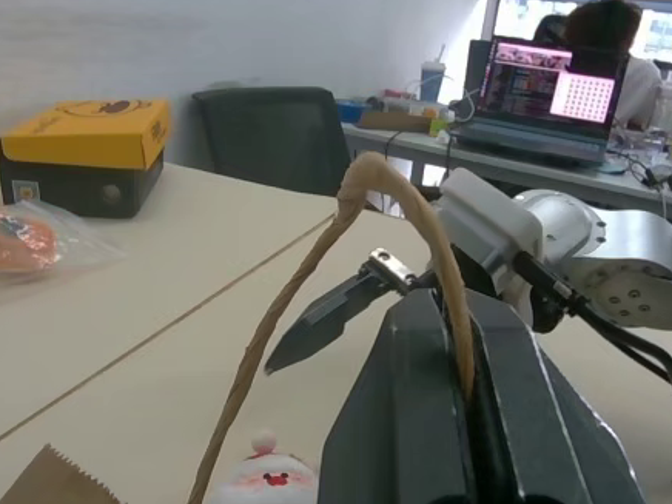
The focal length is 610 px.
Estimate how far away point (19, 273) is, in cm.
54.3
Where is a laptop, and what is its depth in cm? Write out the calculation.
Location: (547, 99)
Edges: (481, 90), (614, 110)
Size in pixels = √((614 − 481)² + (110 − 90)²) = 134 px
Real size ≈ 30.0 cm
Distance from the camera = focal length × real size / size in pixels = 610 × 30.0 / 134 = 136.6 cm
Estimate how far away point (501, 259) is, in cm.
30.3
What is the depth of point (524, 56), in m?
1.37
